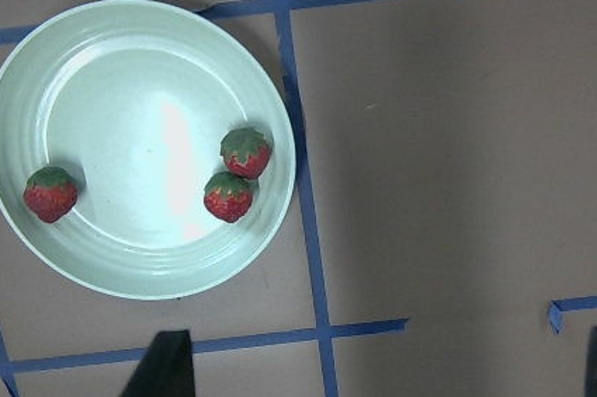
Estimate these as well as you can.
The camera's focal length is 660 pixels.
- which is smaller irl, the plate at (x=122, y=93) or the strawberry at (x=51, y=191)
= strawberry
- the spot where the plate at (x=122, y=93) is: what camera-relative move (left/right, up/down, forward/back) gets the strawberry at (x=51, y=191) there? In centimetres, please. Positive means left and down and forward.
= -4.4, -6.4, +0.6
